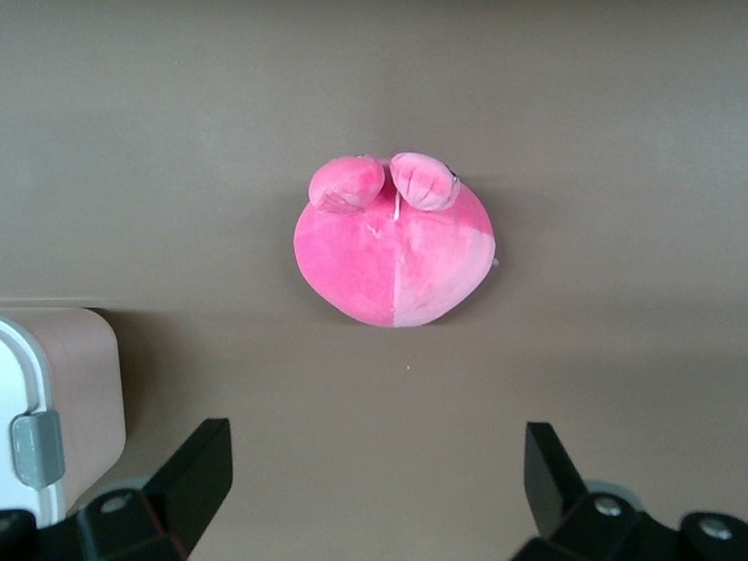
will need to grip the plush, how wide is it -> I'd say 18.5 cm.
